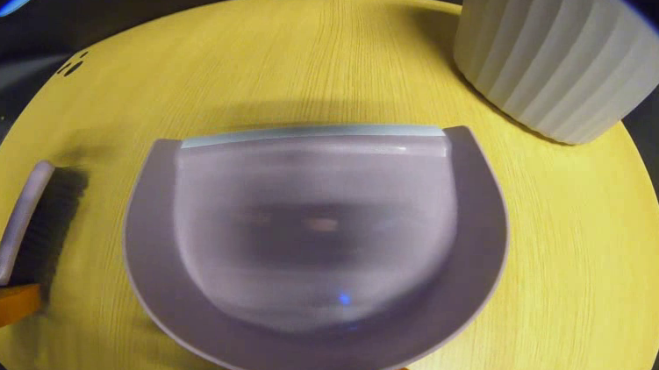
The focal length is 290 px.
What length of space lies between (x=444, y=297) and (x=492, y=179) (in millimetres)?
72

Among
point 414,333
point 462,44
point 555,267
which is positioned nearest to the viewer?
point 414,333

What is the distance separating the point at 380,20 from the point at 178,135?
0.28m

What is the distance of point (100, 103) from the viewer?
22.5 centimetres

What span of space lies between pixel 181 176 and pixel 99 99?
0.708 ft

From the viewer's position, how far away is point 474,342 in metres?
0.12

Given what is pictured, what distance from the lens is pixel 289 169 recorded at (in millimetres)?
162

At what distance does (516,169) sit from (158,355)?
0.950 feet

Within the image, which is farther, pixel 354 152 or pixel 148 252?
pixel 354 152

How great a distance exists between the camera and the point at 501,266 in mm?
97

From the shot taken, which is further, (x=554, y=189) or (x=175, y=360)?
(x=554, y=189)

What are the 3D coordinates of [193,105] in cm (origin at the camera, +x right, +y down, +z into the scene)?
(-11.5, -8.2, 21.5)

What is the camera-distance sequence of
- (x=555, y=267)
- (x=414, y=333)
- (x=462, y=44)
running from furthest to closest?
(x=462, y=44)
(x=555, y=267)
(x=414, y=333)

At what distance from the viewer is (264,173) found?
0.529 ft

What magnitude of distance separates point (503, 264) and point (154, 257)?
0.17 metres

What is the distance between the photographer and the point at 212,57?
0.824 feet

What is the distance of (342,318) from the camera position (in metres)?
0.13

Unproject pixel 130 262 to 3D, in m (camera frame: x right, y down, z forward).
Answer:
(-0.092, 0.037, 0.101)

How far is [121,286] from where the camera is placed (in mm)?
135

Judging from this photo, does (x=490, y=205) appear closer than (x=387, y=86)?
Yes

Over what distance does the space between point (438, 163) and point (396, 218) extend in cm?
4.8

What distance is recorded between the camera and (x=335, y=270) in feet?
0.46

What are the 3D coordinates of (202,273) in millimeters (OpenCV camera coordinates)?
(-71, 54, 137)
